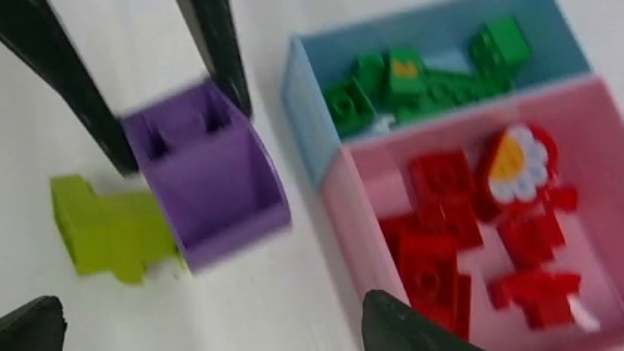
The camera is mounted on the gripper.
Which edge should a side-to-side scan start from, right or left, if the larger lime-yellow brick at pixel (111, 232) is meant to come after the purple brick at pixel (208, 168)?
right
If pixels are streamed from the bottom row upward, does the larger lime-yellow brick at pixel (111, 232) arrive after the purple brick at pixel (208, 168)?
no
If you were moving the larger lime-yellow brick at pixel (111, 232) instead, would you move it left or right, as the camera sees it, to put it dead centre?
right
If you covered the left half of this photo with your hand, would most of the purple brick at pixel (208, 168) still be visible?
no
